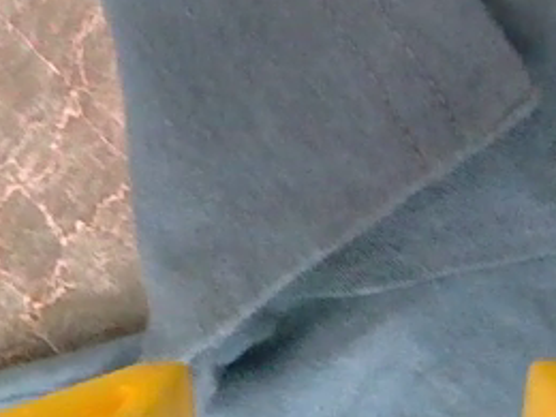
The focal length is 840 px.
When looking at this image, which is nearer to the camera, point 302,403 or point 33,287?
point 302,403

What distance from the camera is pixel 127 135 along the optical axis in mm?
143

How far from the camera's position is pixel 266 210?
0.13 metres

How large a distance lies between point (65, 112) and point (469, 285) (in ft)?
0.27

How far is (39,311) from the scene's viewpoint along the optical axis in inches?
7.77

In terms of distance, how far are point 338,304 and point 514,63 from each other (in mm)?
56

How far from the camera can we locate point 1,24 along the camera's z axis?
15.7 cm

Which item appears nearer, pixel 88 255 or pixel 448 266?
pixel 448 266

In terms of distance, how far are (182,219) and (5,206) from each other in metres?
0.06

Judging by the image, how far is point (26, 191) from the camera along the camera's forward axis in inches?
6.99

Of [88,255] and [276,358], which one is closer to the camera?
[276,358]

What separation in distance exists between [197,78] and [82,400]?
58 millimetres

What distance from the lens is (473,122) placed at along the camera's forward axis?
115 millimetres

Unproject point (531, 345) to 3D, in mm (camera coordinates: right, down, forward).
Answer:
(40, 22, 134)

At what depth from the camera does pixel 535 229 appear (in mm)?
123

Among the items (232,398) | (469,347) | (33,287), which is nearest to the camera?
(469,347)

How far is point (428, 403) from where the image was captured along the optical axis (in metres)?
0.15

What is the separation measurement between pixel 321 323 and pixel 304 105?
4.3cm

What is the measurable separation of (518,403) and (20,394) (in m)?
0.13

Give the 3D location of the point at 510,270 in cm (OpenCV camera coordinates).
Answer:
(3.6, 0.9, 12.8)

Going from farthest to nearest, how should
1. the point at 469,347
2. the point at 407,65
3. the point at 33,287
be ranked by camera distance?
the point at 33,287 > the point at 469,347 > the point at 407,65

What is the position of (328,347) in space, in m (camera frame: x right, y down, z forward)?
(0.009, 0.024, 0.150)

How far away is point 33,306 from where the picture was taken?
0.649 feet
